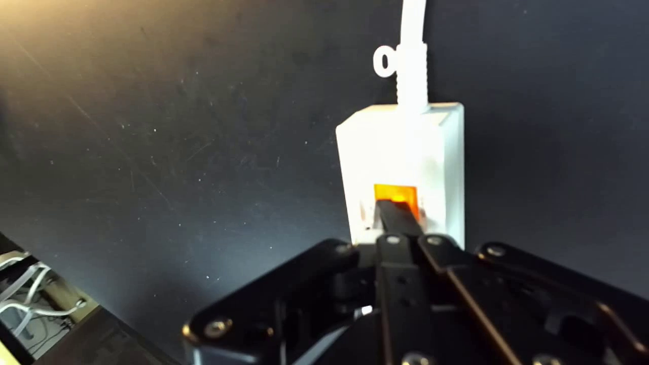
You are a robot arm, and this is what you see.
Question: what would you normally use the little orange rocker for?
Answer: turning the power on or off

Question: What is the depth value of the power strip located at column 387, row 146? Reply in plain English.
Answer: Its depth is about 6.7 inches.

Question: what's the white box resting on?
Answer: the white box is on a dark, scratched surface.

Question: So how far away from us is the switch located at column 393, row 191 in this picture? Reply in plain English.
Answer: It's 7.0 inches away.

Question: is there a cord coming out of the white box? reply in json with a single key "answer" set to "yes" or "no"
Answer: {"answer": "yes"}

